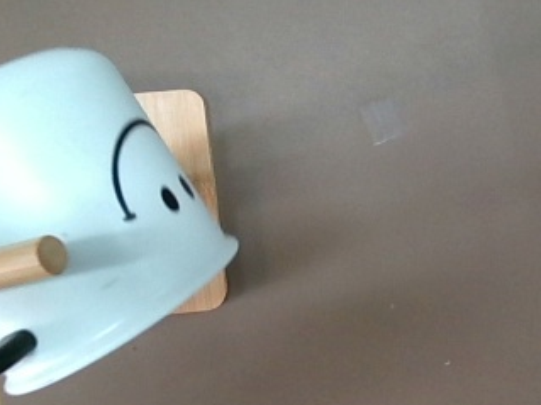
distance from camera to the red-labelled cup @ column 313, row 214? There isn't a red-labelled cup in this view.
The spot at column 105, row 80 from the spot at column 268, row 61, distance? 26 centimeters
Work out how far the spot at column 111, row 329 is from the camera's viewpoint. 21 centimeters
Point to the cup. column 50, row 197
